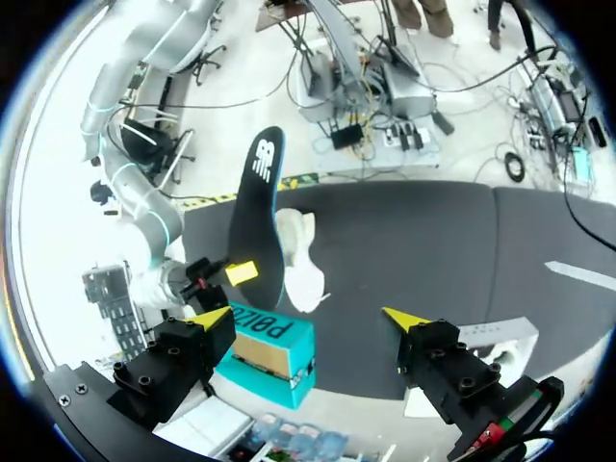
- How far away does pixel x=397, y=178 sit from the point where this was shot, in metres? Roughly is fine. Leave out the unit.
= 1.09
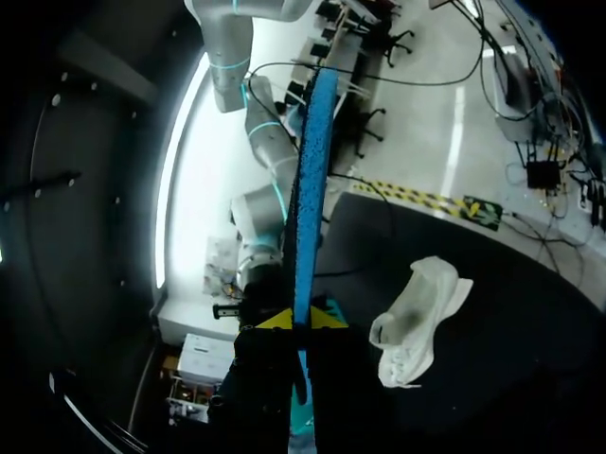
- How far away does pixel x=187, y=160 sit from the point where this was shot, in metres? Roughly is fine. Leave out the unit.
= 2.60
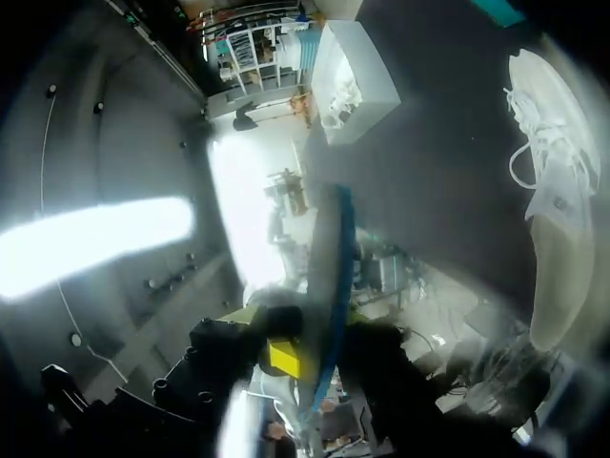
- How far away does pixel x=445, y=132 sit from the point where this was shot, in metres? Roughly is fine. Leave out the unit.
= 0.25
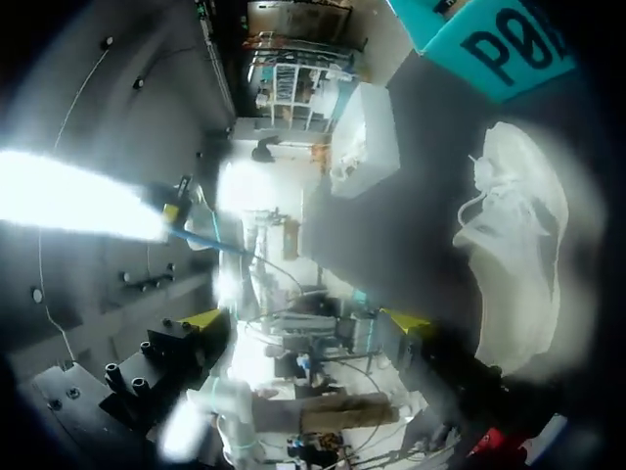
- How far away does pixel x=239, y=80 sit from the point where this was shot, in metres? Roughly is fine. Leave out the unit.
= 3.71
